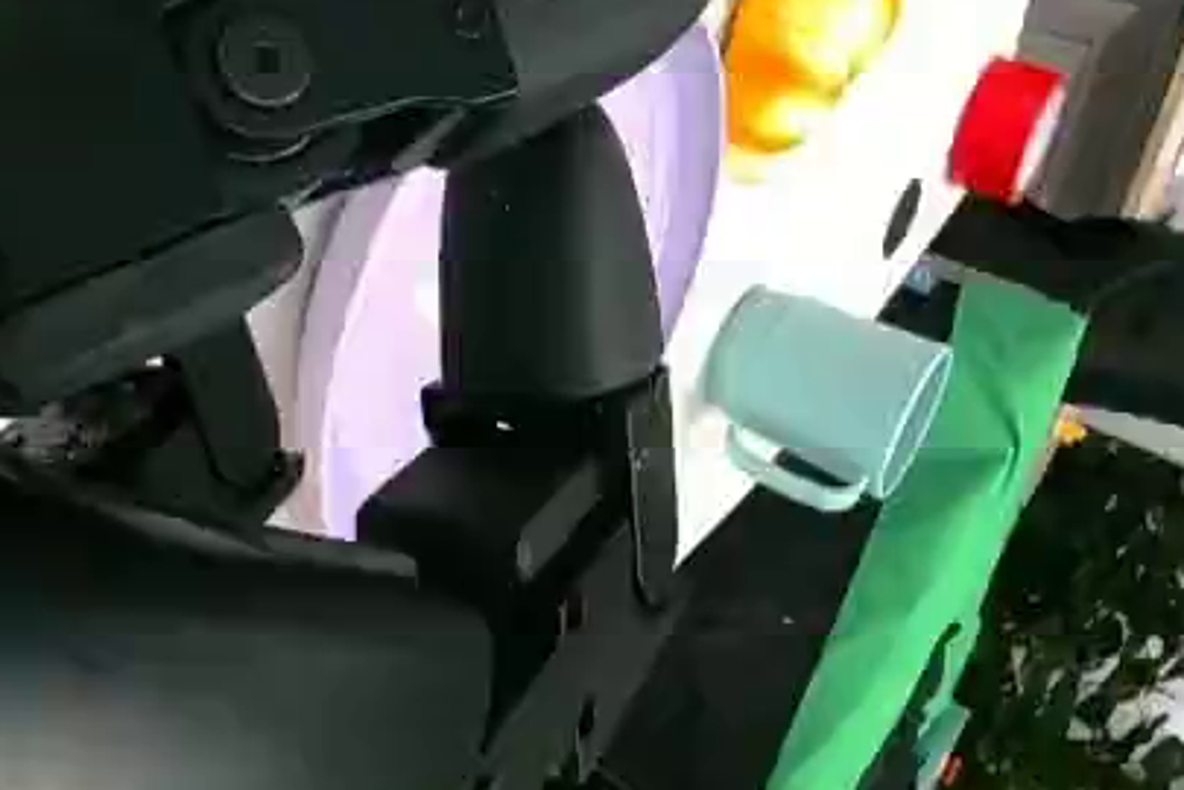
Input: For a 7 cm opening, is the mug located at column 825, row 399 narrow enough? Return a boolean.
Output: false
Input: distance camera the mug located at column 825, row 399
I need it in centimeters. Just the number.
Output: 52.3
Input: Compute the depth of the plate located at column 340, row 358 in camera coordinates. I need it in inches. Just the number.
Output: 10.8
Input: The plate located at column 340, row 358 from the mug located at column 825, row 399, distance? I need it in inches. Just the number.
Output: 12.2
